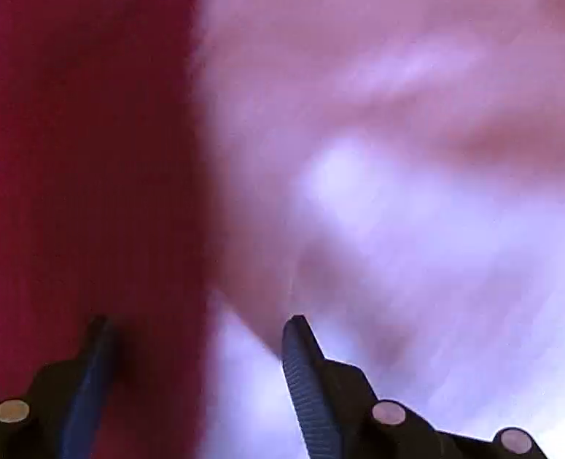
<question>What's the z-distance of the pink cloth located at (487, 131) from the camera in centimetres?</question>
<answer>~14.6 centimeters.</answer>
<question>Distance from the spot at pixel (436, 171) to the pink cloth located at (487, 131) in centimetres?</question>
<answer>~2.5 centimeters.</answer>
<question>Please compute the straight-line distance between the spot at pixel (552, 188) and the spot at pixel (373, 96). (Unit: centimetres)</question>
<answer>~7.3 centimeters.</answer>
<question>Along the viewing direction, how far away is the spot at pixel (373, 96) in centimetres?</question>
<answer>~15.9 centimeters.</answer>
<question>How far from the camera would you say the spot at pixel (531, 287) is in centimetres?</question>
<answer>~13.0 centimeters.</answer>
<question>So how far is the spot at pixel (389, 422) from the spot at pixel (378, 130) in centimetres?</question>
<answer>~10.3 centimeters.</answer>
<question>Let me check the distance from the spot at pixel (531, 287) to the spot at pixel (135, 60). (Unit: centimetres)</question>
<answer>~19.2 centimeters.</answer>
